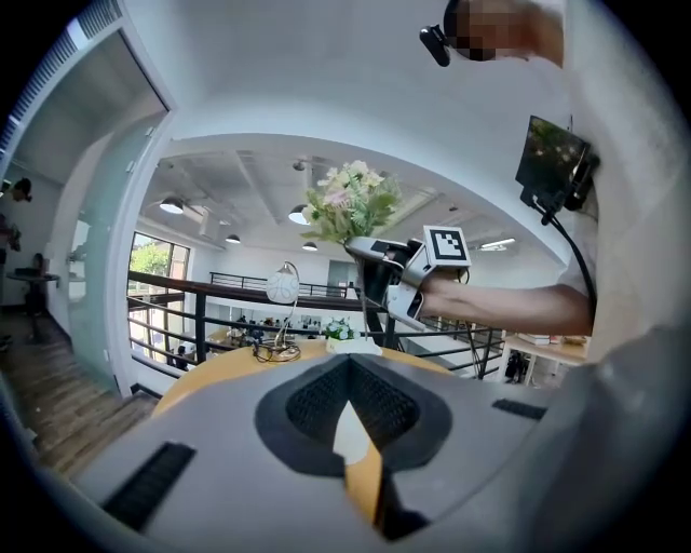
For my depth test, please say which of the bouquet at pixel column 349, row 203 and pixel column 369, row 133 is the farther object.
Pixel column 369, row 133 is more distant.

For my depth test, please say which of pixel column 396, row 253 and pixel column 293, row 203 is the farther object.
Pixel column 293, row 203 is more distant.

For my depth test, please say which of pixel column 436, row 347 and pixel column 310, row 159 is the farther object.
Pixel column 436, row 347 is more distant.

For my depth test, please say which of pixel column 246, row 181 and pixel column 444, row 241 is the farther object.
Pixel column 246, row 181 is more distant.

